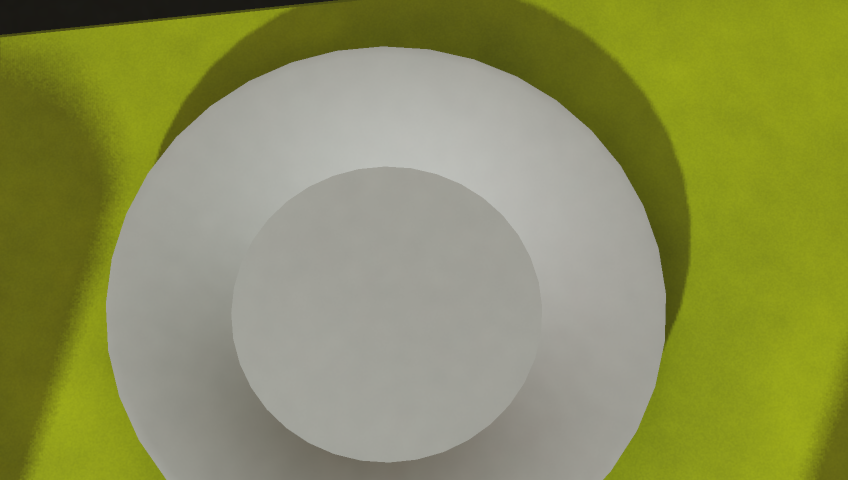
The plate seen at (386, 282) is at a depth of 23.1 inches.
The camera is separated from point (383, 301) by 23.0 inches.
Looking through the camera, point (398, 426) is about 22.5 inches away.
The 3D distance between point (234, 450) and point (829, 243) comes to 7.9 inches.
